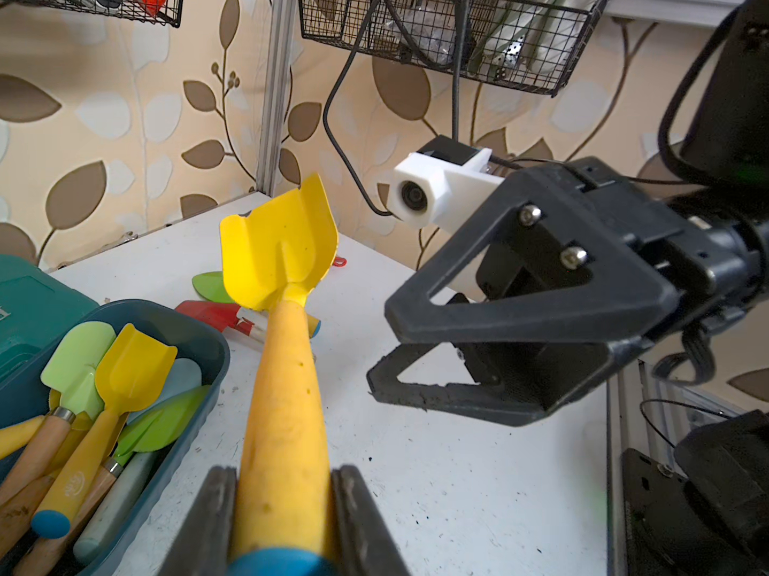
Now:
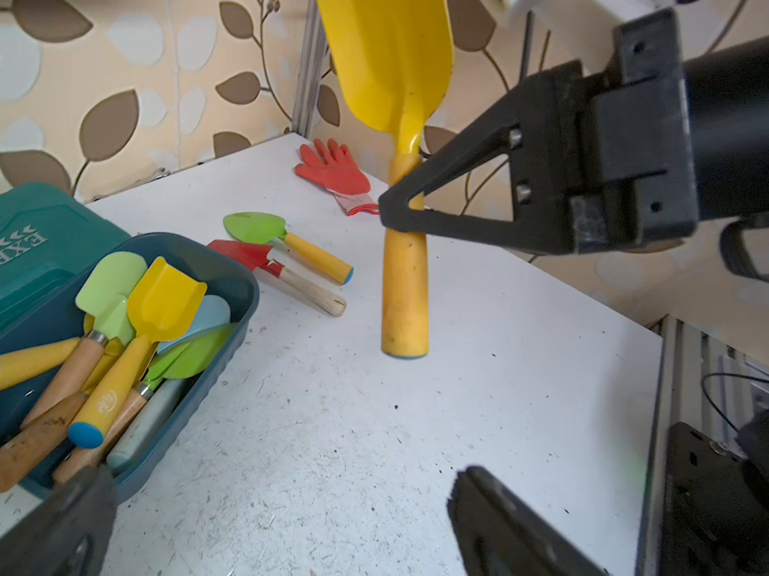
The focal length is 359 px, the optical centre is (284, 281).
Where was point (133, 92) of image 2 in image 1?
[101, 163]
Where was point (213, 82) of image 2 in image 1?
[179, 150]
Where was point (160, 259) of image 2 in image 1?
[129, 326]
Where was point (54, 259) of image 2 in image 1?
[18, 334]
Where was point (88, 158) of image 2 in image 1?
[54, 227]
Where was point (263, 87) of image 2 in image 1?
[227, 153]
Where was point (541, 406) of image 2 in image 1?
[506, 445]
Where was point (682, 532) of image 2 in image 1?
[644, 559]
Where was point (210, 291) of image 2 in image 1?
[180, 354]
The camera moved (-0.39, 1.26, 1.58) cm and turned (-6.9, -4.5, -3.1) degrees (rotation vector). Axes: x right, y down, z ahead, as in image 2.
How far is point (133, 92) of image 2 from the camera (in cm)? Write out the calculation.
Same point in image 1: (101, 163)
Lens distortion: small, but non-square pixels can throw off triangulation
Estimated depth ≈ 53.3 cm
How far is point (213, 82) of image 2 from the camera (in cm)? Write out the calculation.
Same point in image 1: (179, 150)
Lens distortion: small, but non-square pixels can throw off triangulation
Estimated depth ≈ 62.5 cm
